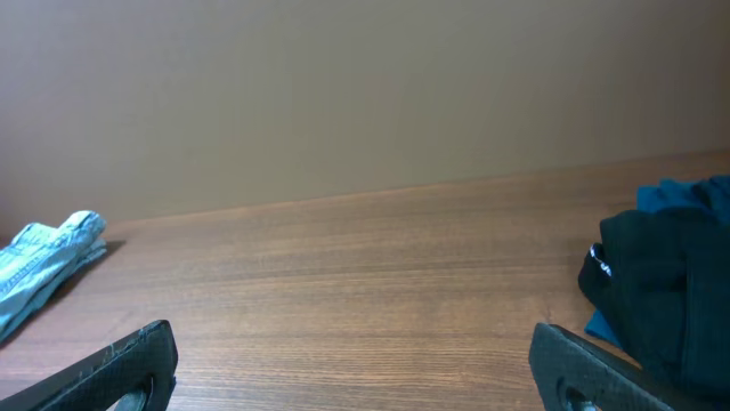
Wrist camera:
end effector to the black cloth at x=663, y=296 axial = 155mm
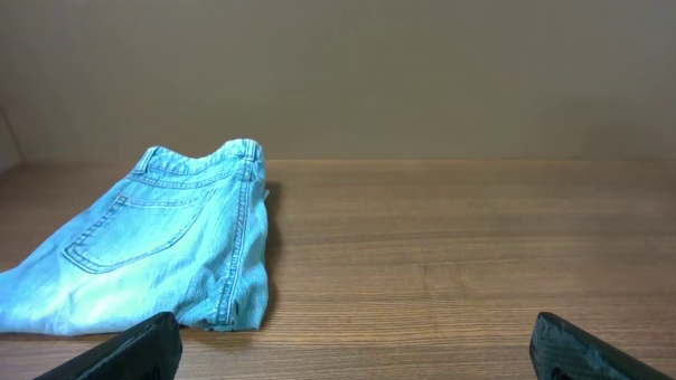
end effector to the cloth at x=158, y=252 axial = 215mm
